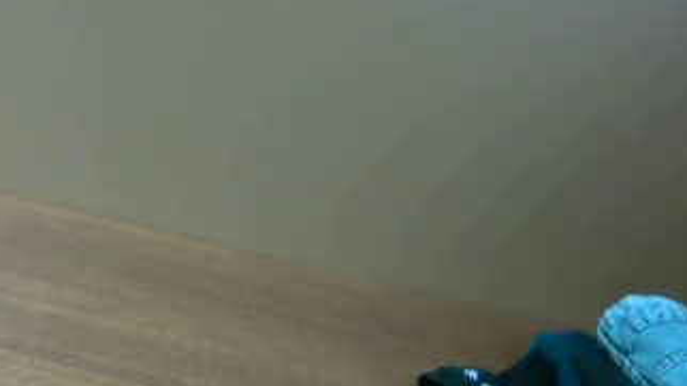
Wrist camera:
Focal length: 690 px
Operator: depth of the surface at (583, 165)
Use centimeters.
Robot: 62.0 cm
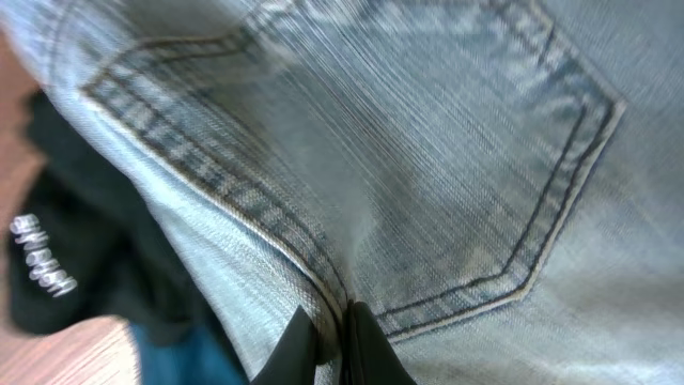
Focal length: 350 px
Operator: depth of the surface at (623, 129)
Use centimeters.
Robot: 16.1 cm
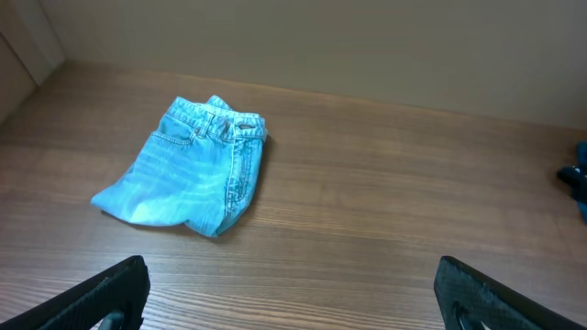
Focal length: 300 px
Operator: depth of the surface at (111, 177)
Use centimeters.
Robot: 52.7 cm
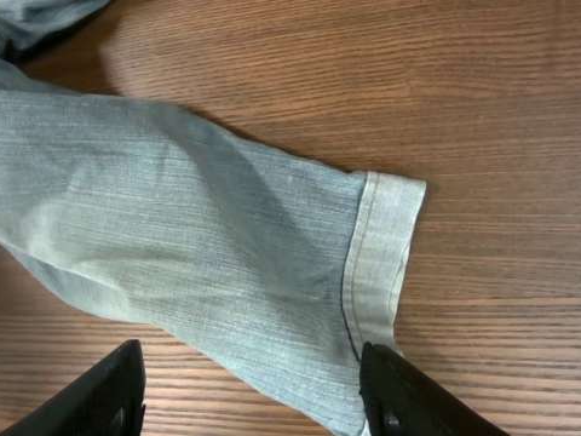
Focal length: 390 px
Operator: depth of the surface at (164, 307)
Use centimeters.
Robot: 23.4 cm
